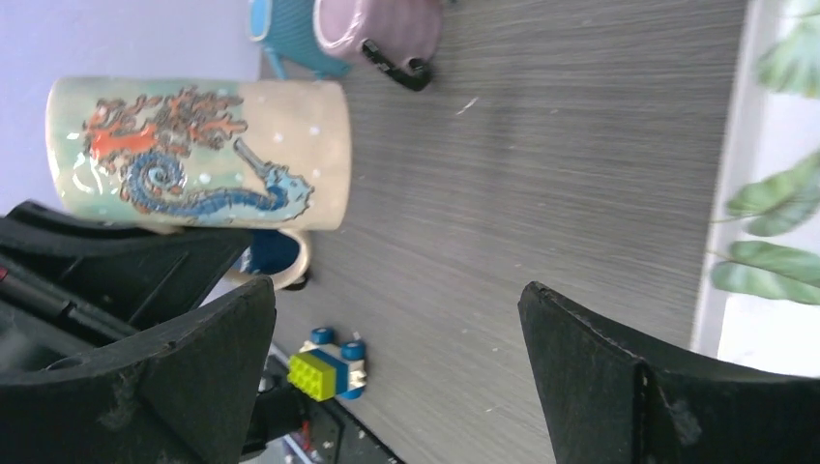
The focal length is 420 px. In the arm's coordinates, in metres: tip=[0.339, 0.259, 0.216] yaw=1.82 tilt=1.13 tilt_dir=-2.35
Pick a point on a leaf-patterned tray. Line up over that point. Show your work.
Leaf-patterned tray: at (761, 265)
Spot straight below the gripper: (613, 265)
Error right in the picture ~ 0.079 m
Error up in the picture ~ 0.004 m
Picture right, in the arm's axes = (cos(yaw), sin(yaw)) = (cos(1.82), sin(1.82)) = (-0.247, 0.969)
Picture up, in the arm's axes = (-sin(yaw), cos(yaw)) = (-0.969, -0.247)
Move = error right * picture right + error up * picture up = 0.079 * (-0.247, 0.969) + 0.004 * (-0.969, -0.247) = (-0.023, 0.076) m
Target = tip + move = (0.339, 0.259) + (-0.023, 0.076) = (0.316, 0.335) m
Distance to move = sqrt((-0.023)**2 + 0.076**2) = 0.079 m
Lined up before the move (within 0.02 m)? 0.079 >= 0.02, so no
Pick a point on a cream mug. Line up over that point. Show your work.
Cream mug: at (218, 154)
Spot straight below the gripper: (613, 265)
Error right in the picture ~ -0.102 m
Error up in the picture ~ 0.059 m
Picture right, in the arm's axes = (cos(yaw), sin(yaw)) = (cos(1.82), sin(1.82)) = (-0.247, 0.969)
Picture up, in the arm's axes = (-sin(yaw), cos(yaw)) = (-0.969, -0.247)
Move = error right * picture right + error up * picture up = -0.102 * (-0.247, 0.969) + 0.059 * (-0.969, -0.247) = (-0.032, -0.113) m
Target = tip + move = (0.339, 0.259) + (-0.032, -0.113) = (0.307, 0.146) m
Distance to move = sqrt((-0.032)**2 + (-0.113)**2) = 0.117 m
Lined up before the move (within 0.02 m)? 0.117 >= 0.02, so no
